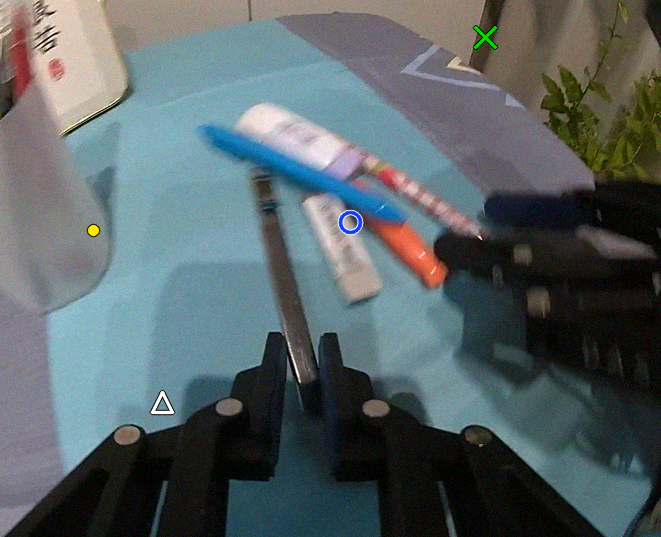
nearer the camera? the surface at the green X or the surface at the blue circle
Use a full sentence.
The surface at the green X and the surface at the blue circle differ in depth, and the closer of them is the surface at the blue circle.
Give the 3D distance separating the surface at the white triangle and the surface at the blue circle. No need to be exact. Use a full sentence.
The surface at the white triangle and the surface at the blue circle are 112 mm apart.
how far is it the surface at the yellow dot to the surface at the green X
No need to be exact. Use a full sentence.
The distance from the surface at the yellow dot to the surface at the green X is 906 mm.
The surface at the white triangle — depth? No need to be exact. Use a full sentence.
The surface at the white triangle is at a depth of 110 mm.
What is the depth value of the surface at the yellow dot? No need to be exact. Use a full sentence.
The estimated depth of the surface at the yellow dot from the camera is 127 mm.
